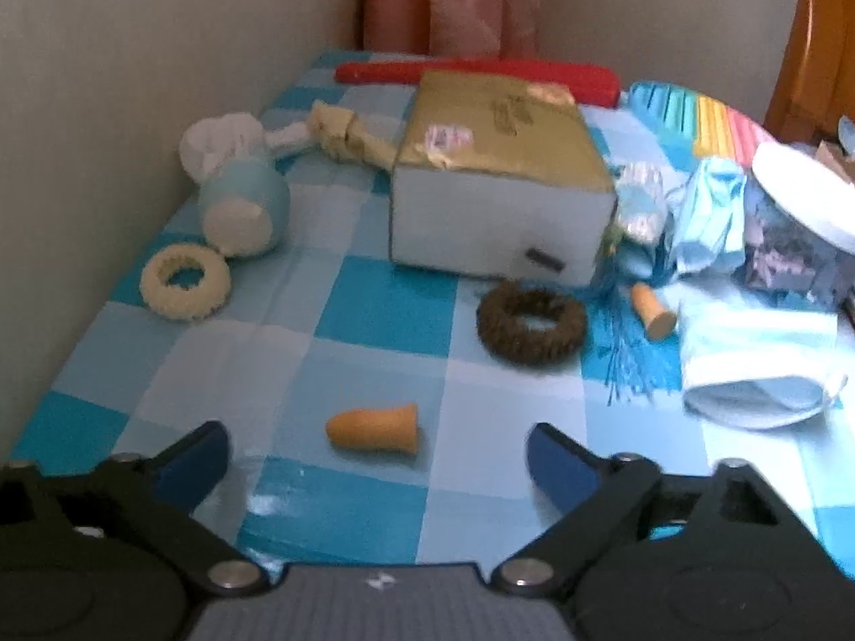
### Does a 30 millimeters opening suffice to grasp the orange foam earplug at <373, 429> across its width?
Yes.

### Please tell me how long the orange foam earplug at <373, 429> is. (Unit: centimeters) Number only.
3.1

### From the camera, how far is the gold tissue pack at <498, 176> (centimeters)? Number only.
19.2

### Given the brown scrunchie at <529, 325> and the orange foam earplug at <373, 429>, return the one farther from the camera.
brown scrunchie

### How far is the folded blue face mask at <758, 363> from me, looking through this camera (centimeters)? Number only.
16.1

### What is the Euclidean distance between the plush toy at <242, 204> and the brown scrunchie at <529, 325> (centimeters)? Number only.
13.7

